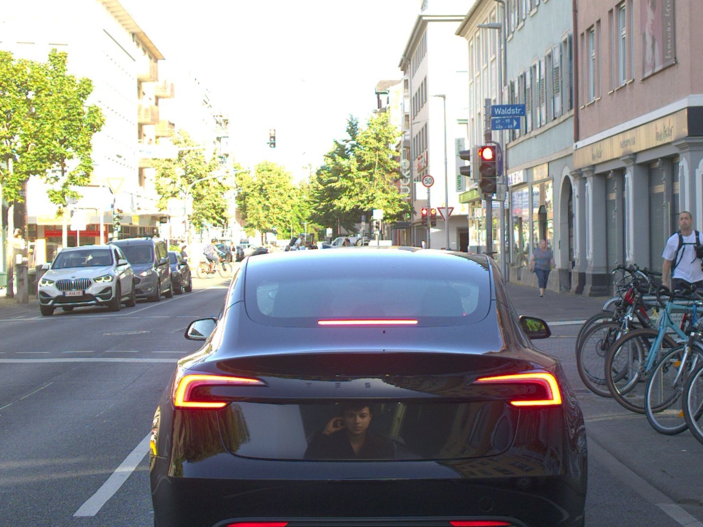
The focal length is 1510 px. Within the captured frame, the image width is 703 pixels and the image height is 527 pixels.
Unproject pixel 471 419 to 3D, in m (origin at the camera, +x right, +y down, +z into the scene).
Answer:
(0.47, 0.61, 5.91)

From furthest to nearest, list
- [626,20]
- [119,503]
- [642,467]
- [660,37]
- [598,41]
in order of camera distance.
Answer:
[598,41], [626,20], [660,37], [642,467], [119,503]

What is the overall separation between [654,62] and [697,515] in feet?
79.6

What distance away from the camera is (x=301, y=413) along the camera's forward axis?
576cm

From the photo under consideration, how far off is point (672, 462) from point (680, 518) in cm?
197

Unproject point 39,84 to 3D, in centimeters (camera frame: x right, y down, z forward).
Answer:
(-921, -525, 4459)

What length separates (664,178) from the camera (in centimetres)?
3215

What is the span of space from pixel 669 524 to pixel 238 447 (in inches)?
122

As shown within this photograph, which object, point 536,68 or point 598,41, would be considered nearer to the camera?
point 598,41

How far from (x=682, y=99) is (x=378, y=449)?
80.5 feet

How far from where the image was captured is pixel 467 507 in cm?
569

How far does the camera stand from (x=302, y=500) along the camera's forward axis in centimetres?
568

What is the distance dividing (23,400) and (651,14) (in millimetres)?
20824

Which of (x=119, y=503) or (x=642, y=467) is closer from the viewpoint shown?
(x=119, y=503)

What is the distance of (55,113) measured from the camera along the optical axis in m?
44.4

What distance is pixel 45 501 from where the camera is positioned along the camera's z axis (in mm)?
8769

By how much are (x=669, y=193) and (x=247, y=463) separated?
27.4 metres

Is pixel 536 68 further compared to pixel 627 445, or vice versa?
pixel 536 68

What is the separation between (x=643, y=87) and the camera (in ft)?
107

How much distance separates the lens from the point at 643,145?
32.3 m

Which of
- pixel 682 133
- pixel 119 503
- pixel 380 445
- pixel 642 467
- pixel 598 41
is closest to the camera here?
pixel 380 445

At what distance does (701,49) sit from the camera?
27401 mm

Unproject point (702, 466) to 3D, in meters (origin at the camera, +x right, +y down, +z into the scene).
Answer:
(2.30, 1.32, 9.83)
